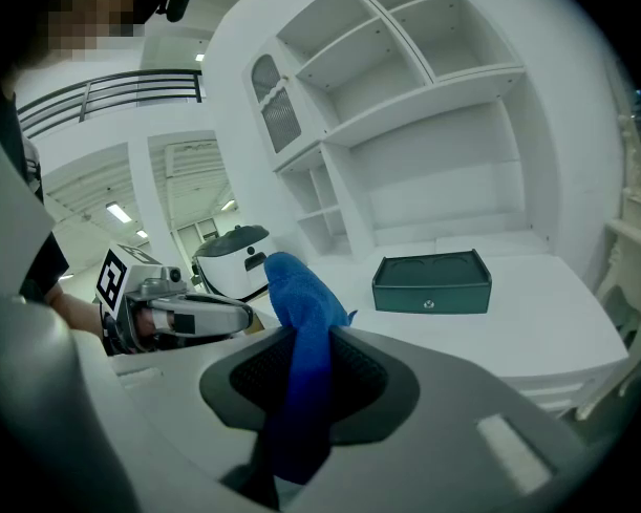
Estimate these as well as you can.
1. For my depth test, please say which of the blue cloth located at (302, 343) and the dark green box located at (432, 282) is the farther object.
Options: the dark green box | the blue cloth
the dark green box
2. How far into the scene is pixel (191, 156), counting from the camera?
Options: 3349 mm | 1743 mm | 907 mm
1743 mm
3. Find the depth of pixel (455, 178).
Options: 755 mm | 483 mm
483 mm
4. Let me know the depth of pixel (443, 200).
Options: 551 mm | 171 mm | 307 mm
551 mm
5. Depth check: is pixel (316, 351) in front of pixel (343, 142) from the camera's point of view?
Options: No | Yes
Yes
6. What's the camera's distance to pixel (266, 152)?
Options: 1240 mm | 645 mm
645 mm
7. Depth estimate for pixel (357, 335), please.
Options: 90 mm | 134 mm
90 mm
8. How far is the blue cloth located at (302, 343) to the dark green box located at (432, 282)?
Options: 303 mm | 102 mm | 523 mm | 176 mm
303 mm
